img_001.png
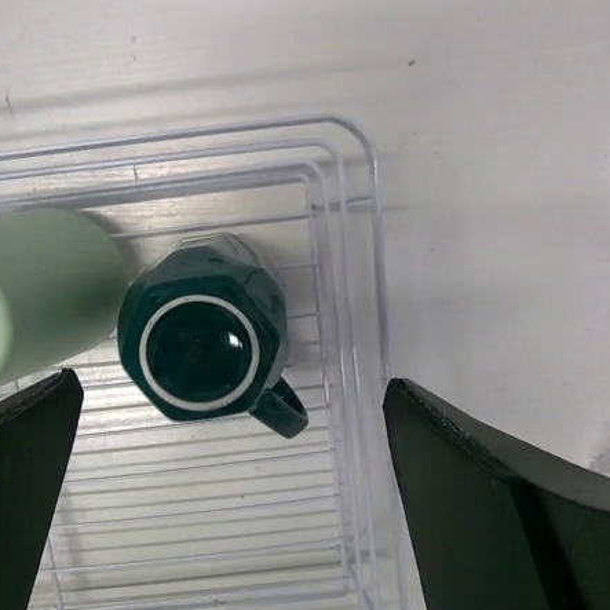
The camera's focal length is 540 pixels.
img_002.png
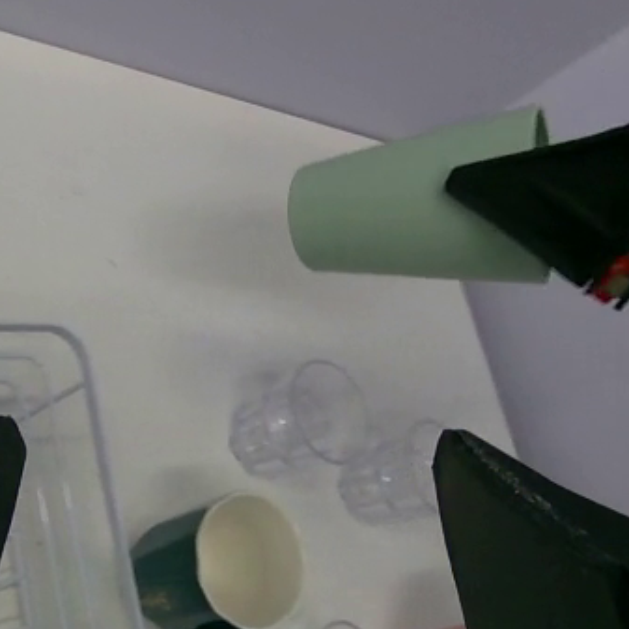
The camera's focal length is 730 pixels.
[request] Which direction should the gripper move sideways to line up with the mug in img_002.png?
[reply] left
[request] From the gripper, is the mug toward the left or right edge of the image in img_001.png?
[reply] left
